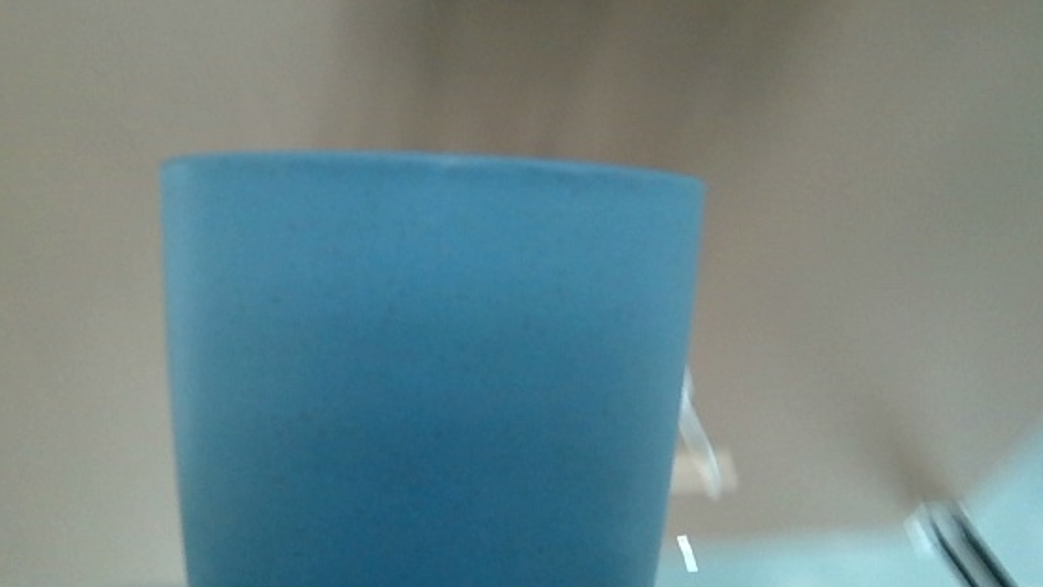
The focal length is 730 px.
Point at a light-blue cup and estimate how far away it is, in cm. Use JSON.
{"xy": [429, 348], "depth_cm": 10.8}
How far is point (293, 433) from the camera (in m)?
0.116
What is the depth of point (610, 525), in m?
0.132
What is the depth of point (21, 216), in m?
0.408
